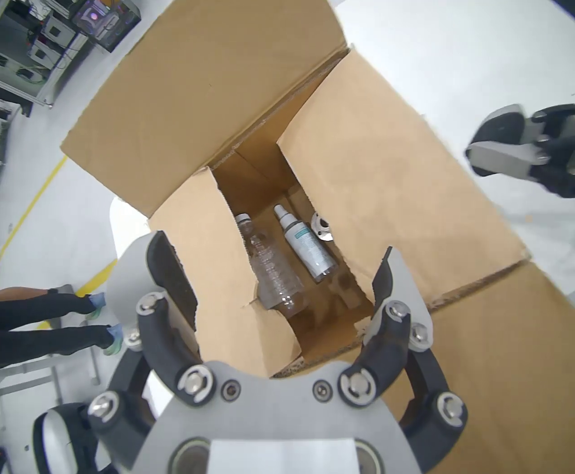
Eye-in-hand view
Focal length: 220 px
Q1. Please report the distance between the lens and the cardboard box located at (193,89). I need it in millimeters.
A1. The cardboard box located at (193,89) sits about 200mm away.

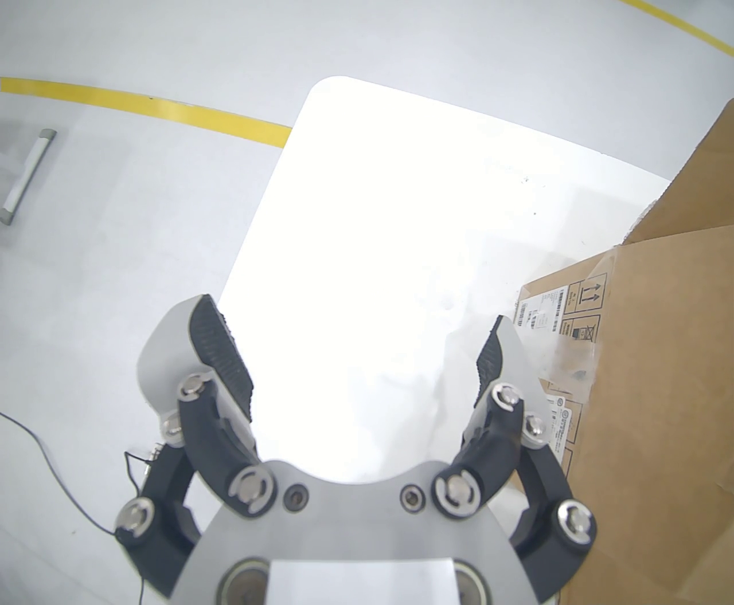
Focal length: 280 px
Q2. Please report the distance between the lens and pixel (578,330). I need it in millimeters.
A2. Pixel (578,330) sits about 247mm away.

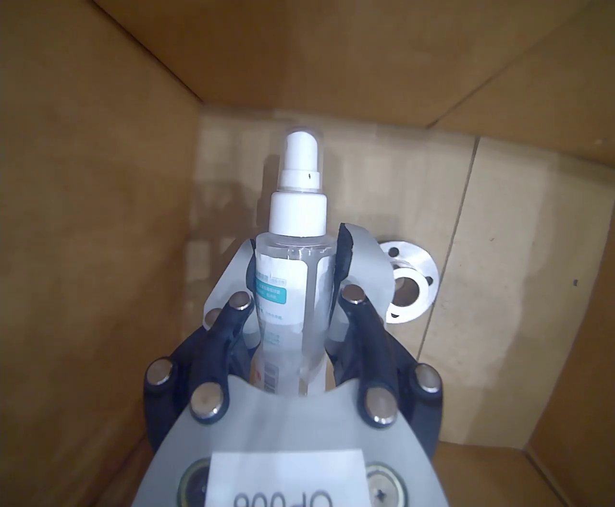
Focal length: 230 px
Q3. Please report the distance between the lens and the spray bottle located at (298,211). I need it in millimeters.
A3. The spray bottle located at (298,211) sits about 100mm away.

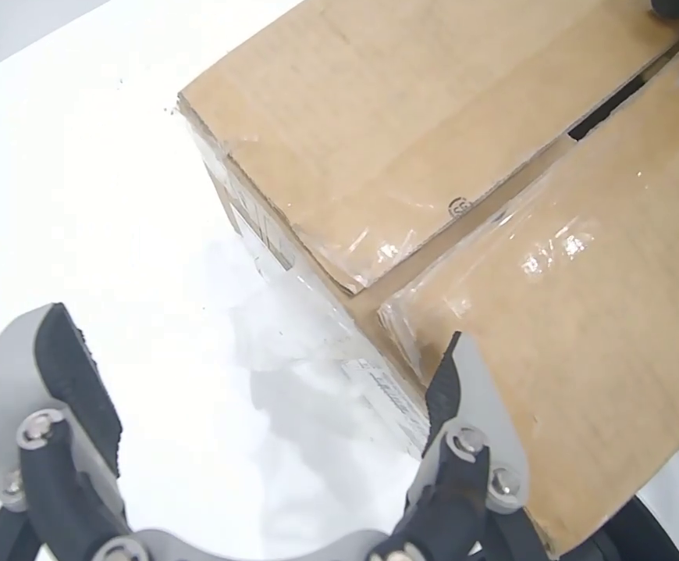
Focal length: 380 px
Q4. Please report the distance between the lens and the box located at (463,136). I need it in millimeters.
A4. The box located at (463,136) sits about 167mm away.

